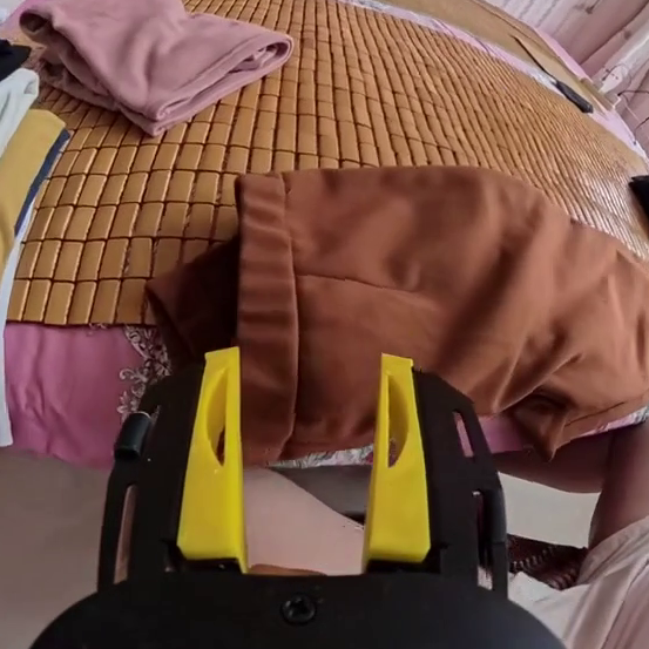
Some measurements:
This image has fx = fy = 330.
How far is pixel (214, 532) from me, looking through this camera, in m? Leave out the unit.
0.059
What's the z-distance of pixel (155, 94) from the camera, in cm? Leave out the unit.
29.3
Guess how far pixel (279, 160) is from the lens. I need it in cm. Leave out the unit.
33.3
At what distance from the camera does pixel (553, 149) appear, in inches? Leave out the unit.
21.8
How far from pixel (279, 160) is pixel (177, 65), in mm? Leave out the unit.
186
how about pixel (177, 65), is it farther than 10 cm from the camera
yes
